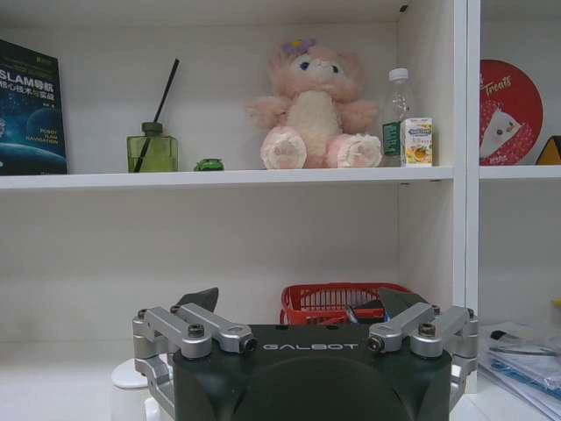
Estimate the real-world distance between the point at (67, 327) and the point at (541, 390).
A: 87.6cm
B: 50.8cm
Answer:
A
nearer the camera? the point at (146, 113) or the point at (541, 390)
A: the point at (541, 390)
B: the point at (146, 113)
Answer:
A
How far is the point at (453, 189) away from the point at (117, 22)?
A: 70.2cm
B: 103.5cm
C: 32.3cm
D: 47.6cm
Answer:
A
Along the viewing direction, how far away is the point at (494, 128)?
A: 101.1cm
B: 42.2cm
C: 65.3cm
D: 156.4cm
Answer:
C
